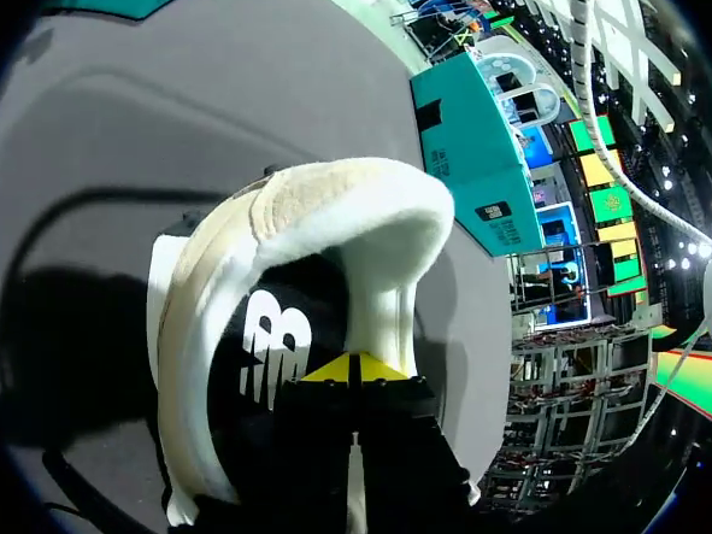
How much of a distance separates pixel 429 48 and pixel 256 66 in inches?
233.79

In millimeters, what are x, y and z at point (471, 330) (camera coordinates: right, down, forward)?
(198, 110, 398)

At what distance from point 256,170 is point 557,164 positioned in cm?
823.3

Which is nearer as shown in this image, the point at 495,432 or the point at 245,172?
the point at 245,172

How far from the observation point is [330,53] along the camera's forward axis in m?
0.24

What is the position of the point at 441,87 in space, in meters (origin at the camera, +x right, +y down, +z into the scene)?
(0.151, -0.315, 0.350)

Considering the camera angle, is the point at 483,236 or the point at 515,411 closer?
the point at 483,236

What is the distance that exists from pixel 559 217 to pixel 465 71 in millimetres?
7552

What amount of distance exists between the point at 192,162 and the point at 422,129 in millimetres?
358

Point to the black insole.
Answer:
(252, 347)

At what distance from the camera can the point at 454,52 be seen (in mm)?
3597

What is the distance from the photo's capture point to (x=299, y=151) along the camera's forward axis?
0.597 feet

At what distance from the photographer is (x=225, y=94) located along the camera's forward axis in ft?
0.45

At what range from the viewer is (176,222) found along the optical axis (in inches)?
4.36

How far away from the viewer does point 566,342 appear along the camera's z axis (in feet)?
5.01

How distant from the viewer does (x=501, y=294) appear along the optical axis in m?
0.63

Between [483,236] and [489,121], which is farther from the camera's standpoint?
[483,236]

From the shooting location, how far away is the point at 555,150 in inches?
193.96
